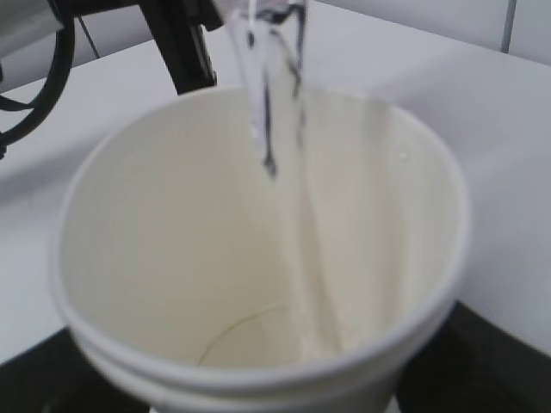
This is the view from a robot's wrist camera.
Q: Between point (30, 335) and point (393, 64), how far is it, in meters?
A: 0.377 m
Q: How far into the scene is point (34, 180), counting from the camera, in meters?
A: 0.386 m
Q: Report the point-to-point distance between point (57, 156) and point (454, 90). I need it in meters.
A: 0.372 m
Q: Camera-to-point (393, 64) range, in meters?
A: 0.423 m
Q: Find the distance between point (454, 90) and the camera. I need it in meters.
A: 0.362 m
